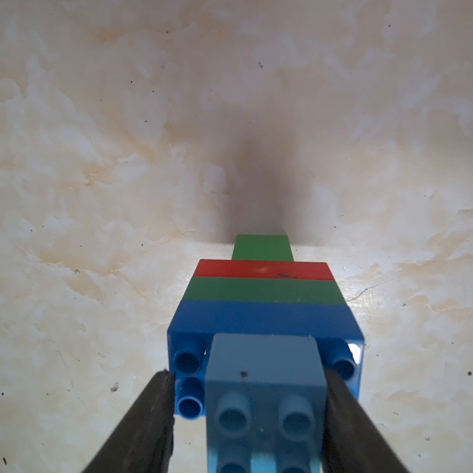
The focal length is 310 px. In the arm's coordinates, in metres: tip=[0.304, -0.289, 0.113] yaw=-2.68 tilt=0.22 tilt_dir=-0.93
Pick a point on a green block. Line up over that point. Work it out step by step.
Green block: at (226, 289)
Spot straight below the gripper: (239, 393)
Offset right in the picture ~ -0.006 m
Offset up in the picture ~ 0.015 m
Picture right, in the arm's axes = (cos(yaw), sin(yaw)) = (cos(-2.68), sin(-2.68)) = (-0.895, -0.445)
Picture up, in the arm's axes = (-sin(yaw), cos(yaw)) = (0.445, -0.895)
Move = offset right * picture right + offset up * picture up = -0.006 * (-0.895, -0.445) + 0.015 * (0.445, -0.895) = (0.012, -0.011) m
Target = tip + move = (0.304, -0.289) + (0.012, -0.011) = (0.316, -0.300) m
Length of the move = sqrt(0.012**2 + (-0.011)**2) = 0.016 m
Already lined up (within 0.02 m)? 0.016 < 0.02, so yes
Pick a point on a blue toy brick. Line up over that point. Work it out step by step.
Blue toy brick: at (266, 377)
Spot straight below the gripper: (239, 393)
Offset right in the picture ~ 0.008 m
Offset up in the picture ~ 0.014 m
Picture right, in the arm's axes = (cos(yaw), sin(yaw)) = (cos(-2.68), sin(-2.68)) = (-0.895, -0.445)
Picture up, in the arm's axes = (-sin(yaw), cos(yaw)) = (0.445, -0.895)
Move = offset right * picture right + offset up * picture up = 0.008 * (-0.895, -0.445) + 0.014 * (0.445, -0.895) = (-0.001, -0.016) m
Target = tip + move = (0.304, -0.289) + (-0.001, -0.016) = (0.303, -0.305) m
Length of the move = sqrt((-0.001)**2 + (-0.016)**2) = 0.016 m
Already lined up (within 0.02 m)? 0.016 < 0.02, so yes
